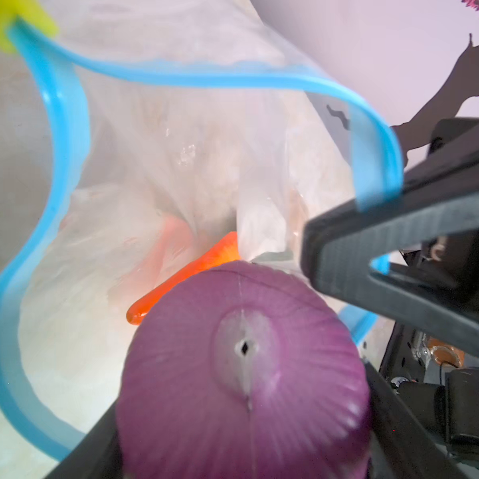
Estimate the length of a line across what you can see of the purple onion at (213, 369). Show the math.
True size ≈ 6.0 cm
Endpoints: (124, 370), (363, 369)
Size in pixels = √((363 - 124)² + (370 - 369)²) = 239 px
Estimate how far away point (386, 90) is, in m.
0.48
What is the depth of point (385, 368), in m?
0.40
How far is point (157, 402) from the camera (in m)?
0.06
